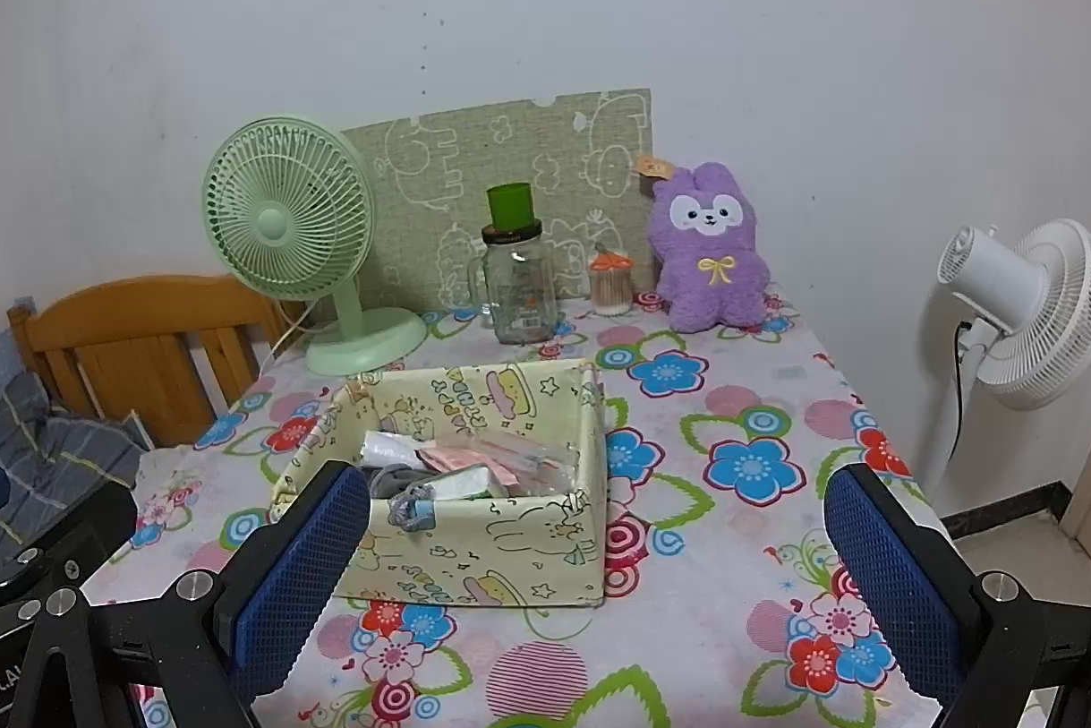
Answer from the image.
**Sweeping the white floor fan located at (1044, 296) farther from the green desk fan located at (284, 187): fingers go on which side of the white floor fan located at (1044, 296), left or right, in the camera view?**
Left.

**A horizontal scan of the image sees the green desk fan located at (284, 187) before the white floor fan located at (1044, 296). At which edge, right or left, does the scan finish?**
Right.

